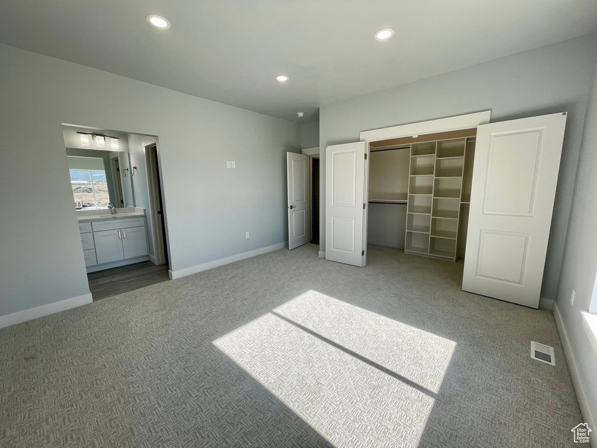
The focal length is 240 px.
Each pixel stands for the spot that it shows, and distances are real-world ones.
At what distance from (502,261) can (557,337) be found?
0.82 m

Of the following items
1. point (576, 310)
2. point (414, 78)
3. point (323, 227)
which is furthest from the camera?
point (323, 227)

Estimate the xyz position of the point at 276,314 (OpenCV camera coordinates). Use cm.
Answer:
(-24, 96, 251)

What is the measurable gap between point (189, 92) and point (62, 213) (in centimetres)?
220

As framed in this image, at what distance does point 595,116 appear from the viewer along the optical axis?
1.91 metres

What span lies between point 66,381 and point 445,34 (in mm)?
4125

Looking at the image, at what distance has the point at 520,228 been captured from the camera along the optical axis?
2494 millimetres

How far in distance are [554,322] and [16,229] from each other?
5354 mm

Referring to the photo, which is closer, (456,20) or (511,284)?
(456,20)

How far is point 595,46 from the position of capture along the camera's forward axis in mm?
2133

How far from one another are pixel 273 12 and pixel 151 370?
114 inches

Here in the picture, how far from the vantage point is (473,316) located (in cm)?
239

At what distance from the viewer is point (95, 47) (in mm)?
2240

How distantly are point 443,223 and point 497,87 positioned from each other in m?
2.50

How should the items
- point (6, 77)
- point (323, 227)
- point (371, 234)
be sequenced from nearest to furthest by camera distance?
point (6, 77)
point (323, 227)
point (371, 234)

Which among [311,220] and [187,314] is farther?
[311,220]

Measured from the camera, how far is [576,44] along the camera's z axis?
2209mm

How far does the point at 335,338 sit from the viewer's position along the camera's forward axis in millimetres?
2098

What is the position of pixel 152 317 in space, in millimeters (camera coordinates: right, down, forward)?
(-1535, 984, 2475)

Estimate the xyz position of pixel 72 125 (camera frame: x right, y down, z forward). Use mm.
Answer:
(-2480, -1078, 2584)

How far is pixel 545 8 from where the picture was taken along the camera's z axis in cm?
181

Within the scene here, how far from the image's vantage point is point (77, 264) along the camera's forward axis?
2.70 m
